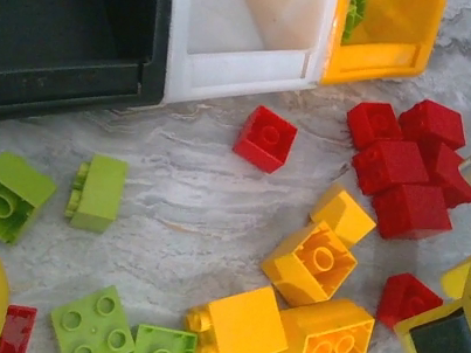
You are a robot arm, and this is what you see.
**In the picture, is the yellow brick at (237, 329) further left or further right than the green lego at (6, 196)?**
right

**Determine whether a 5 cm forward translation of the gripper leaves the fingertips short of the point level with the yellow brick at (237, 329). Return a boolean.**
true

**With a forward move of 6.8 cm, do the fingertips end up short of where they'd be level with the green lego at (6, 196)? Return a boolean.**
true

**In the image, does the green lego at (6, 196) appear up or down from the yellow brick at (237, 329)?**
up

